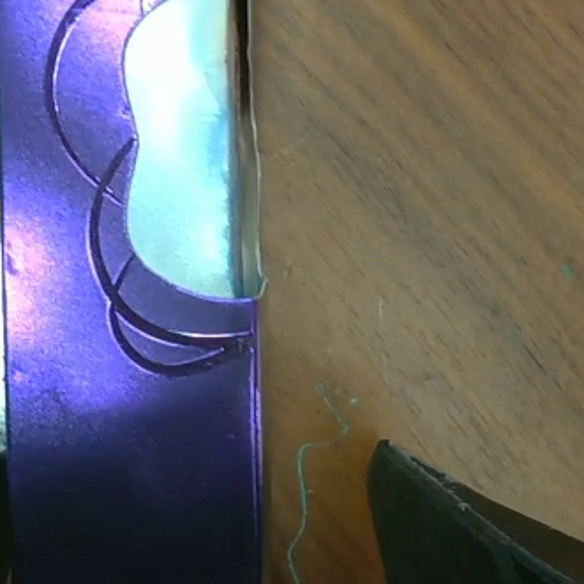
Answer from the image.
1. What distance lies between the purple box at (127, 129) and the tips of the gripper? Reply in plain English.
Straight-line range from the fingertips to the purple box at (127, 129): 0.07 m.
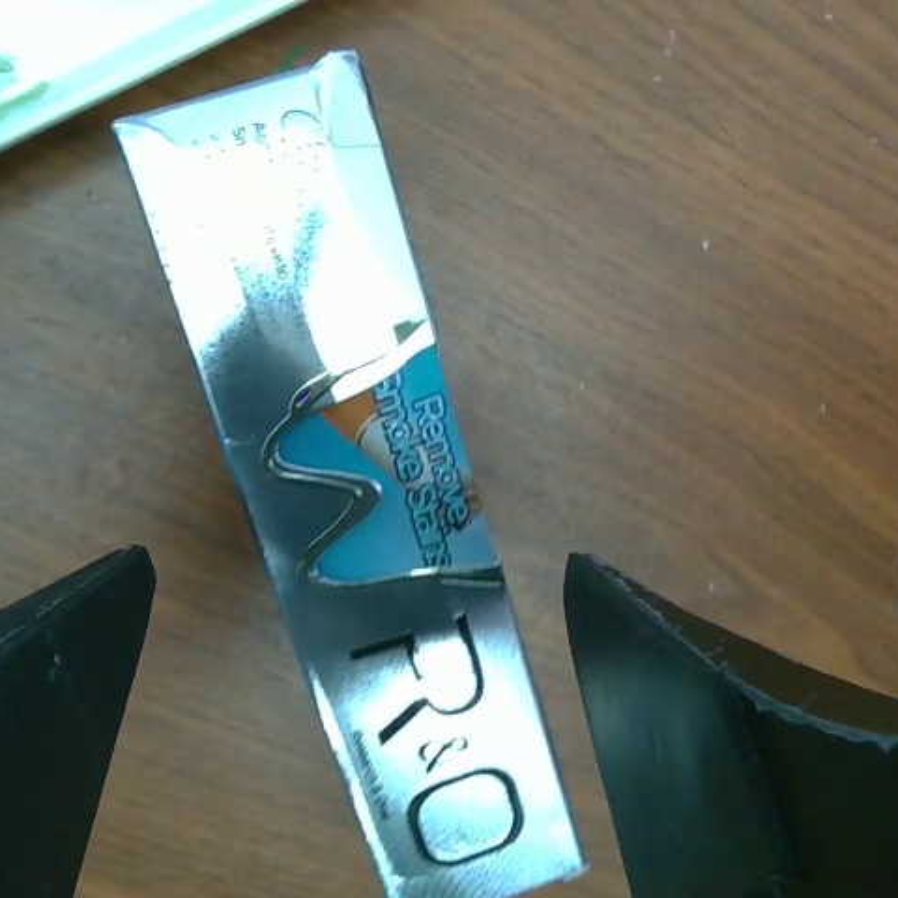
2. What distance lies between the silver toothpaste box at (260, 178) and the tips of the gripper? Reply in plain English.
Straight-line range from the fingertips to the silver toothpaste box at (260, 178): 0.08 m.
